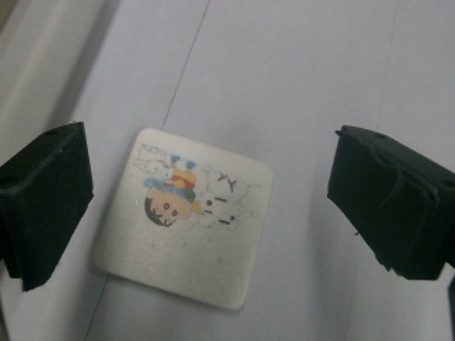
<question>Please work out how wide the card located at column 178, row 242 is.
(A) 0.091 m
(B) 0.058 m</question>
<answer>(B)</answer>
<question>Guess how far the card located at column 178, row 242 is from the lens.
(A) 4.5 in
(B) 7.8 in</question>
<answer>(A)</answer>
